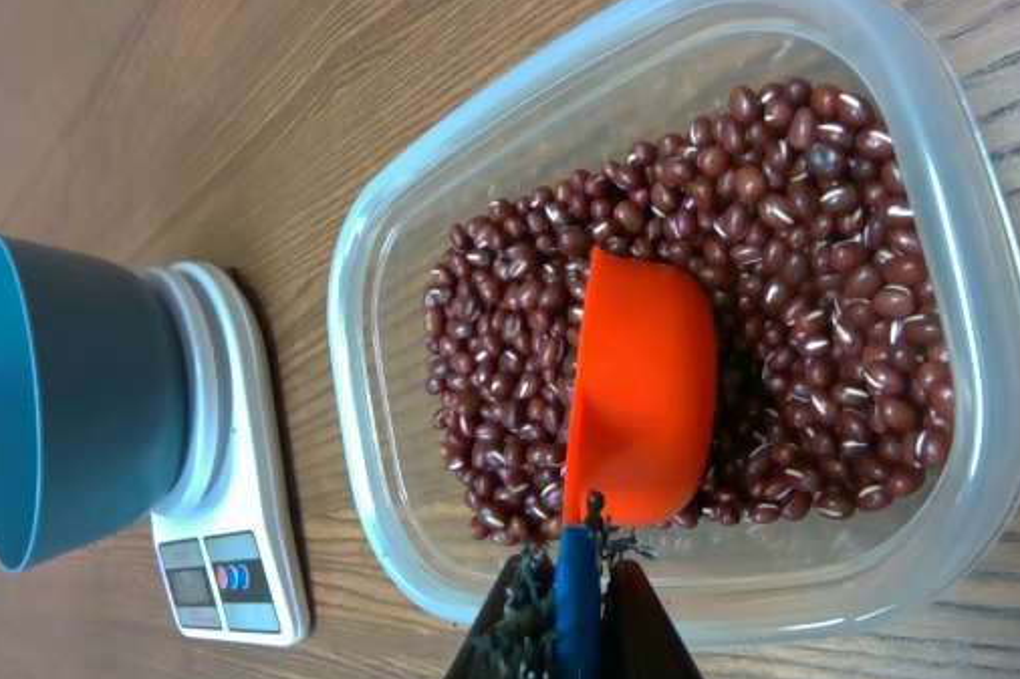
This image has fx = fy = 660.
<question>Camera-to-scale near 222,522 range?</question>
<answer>35.3 cm</answer>
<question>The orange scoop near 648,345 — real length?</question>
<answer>5.5 cm</answer>
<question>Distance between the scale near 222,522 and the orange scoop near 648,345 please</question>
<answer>32.3 cm</answer>
